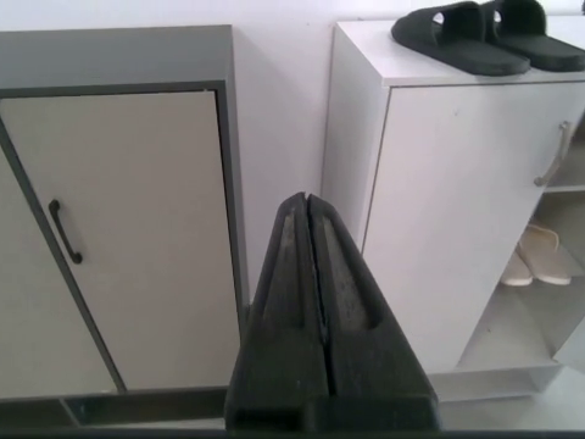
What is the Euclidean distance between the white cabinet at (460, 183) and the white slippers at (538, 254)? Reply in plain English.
About 0.374 m.
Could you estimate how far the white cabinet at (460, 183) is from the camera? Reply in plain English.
Its depth is about 0.549 m.
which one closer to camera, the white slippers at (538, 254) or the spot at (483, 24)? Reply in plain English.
The spot at (483, 24) is nearer the lens.
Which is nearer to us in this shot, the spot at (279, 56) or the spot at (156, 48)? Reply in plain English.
The spot at (156, 48) sits closer.
